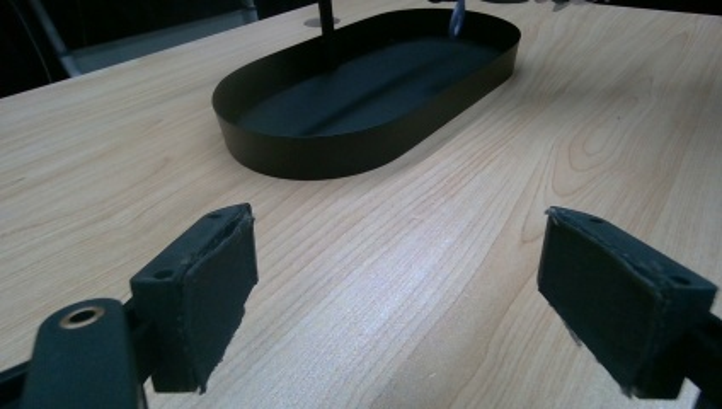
**Ranking the surface at (607, 391) and the surface at (571, 69) by distance from the camera, which comes out farther?**
The surface at (571, 69).

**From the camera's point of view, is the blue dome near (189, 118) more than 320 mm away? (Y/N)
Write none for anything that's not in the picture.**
none

**Which sits further from the lens, the oval tray near (281, 144) or the surface at (295, 254)? Write none for anything that's not in the picture.**
The oval tray near (281, 144).

